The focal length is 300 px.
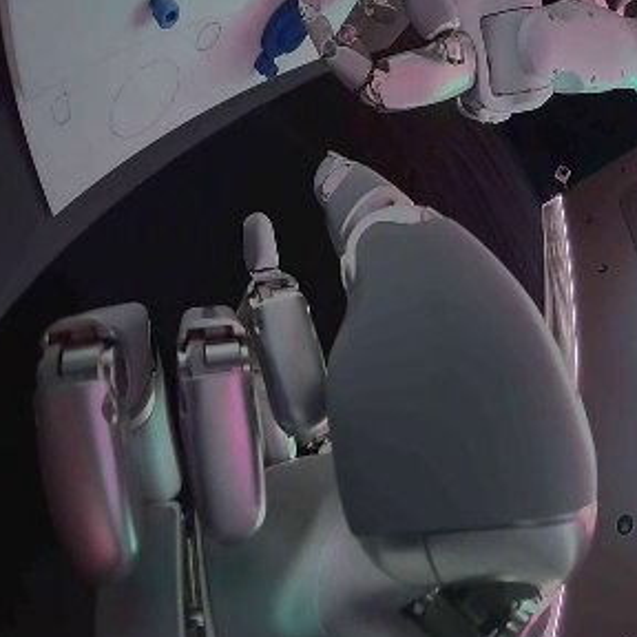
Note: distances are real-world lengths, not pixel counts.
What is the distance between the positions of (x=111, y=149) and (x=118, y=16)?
10.1cm

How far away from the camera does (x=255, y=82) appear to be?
0.299 metres

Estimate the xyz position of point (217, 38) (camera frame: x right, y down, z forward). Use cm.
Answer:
(-8.6, -17.7, 19.1)

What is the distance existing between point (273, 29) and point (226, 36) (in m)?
0.052

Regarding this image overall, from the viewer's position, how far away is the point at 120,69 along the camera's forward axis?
0.452 ft

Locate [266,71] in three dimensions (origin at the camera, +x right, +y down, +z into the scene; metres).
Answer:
(-0.059, -0.205, 0.267)

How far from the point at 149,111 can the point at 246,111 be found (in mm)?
227

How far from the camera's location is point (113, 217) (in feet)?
0.896

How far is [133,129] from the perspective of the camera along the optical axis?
19.5cm

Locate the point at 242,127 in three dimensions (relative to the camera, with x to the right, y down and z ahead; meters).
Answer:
(-0.115, -0.219, 0.389)

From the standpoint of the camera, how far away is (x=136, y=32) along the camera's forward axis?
125 millimetres

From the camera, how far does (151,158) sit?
0.910 ft

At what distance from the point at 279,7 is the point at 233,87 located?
0.087 metres

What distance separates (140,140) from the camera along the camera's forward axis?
0.214 meters

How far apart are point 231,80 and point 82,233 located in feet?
0.654

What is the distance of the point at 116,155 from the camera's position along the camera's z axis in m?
0.199

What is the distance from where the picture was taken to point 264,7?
19.8 cm
